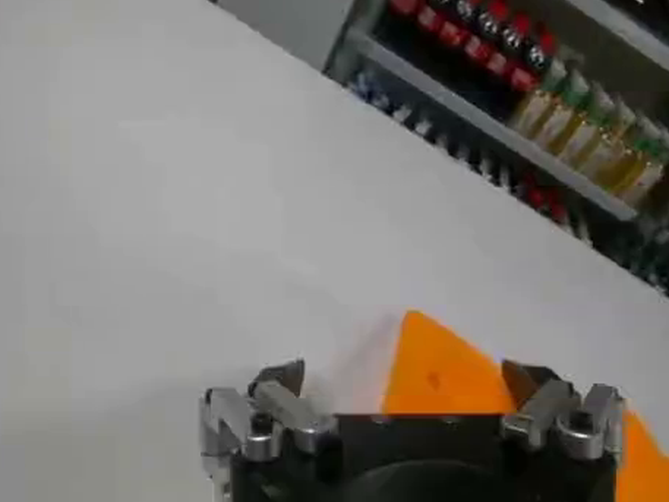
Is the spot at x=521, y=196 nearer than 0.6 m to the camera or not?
No.
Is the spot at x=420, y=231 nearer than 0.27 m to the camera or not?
No.
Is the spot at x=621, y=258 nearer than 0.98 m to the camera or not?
No.
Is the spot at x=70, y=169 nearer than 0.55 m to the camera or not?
Yes.
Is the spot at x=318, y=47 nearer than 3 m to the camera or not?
Yes.
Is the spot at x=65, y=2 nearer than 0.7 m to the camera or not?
Yes.
